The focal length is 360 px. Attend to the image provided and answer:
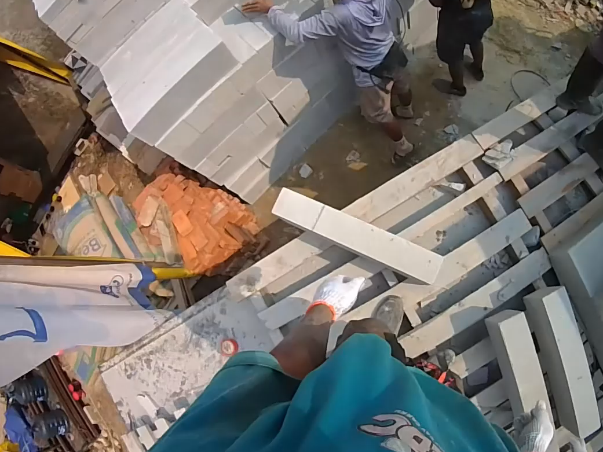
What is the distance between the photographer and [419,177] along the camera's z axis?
1362 millimetres

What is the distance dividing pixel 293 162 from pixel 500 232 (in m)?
1.884

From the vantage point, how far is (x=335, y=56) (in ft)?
6.899

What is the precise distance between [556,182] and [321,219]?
107.9cm

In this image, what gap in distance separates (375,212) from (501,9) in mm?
2905

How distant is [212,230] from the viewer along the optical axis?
2.212 m

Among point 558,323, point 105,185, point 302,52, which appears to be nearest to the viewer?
point 558,323

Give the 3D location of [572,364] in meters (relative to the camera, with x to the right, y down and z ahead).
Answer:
(0.938, 0.481, 0.906)

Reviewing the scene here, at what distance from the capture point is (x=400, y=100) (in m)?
2.477

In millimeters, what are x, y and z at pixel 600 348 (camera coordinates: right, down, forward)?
(1192, 488, 988)

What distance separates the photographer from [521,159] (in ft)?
4.240

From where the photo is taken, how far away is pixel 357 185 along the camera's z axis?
2625mm

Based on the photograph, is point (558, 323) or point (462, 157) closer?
point (558, 323)

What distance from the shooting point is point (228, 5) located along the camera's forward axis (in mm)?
1753

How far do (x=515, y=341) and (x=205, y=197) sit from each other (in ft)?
6.878

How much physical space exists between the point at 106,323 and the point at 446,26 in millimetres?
2482

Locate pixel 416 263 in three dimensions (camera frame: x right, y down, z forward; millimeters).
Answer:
(377, 122, 1132)

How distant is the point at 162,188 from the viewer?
2.223 m

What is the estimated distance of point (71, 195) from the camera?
3014 mm

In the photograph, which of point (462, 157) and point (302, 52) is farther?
point (302, 52)

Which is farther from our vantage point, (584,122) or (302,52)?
(302,52)

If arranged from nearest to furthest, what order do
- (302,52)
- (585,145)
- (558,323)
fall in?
(558,323) → (585,145) → (302,52)

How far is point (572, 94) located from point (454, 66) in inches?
49.04
